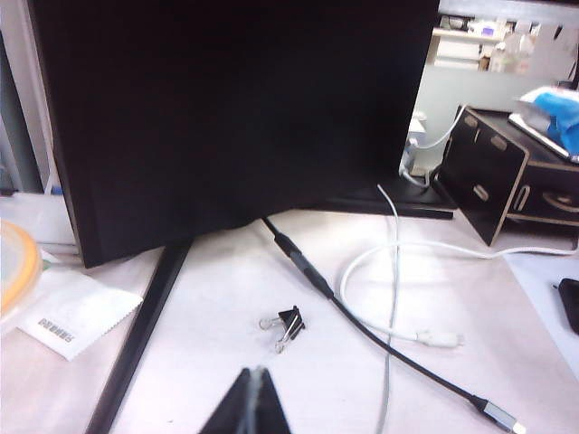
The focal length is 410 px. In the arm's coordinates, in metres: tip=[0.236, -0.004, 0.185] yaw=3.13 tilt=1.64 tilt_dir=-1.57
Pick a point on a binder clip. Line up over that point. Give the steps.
Binder clip: at (292, 321)
Where the gripper would land: below the image
Gap right in the image: about 0.018 m
Gap up in the image: about 0.191 m
Image right, in the arm's axes = (cos(yaw), sin(yaw)) = (cos(3.13), sin(3.13)) = (-1.000, 0.012)
Image up, in the arm's axes = (-sin(yaw), cos(yaw)) = (-0.012, -1.000)
Move = gap right * image right + gap up * image up = 0.018 * (-1.000, 0.012) + 0.191 * (-0.012, -1.000) = (-0.020, -0.191) m
New position = tip + move = (0.236, -0.004) + (-0.020, -0.191) = (0.216, -0.195) m
Distance to move = sqrt((-0.020)^2 + (-0.191)^2) = 0.192 m
Lined up before the move (within 0.02 m)? 0.192 >= 0.02, so no
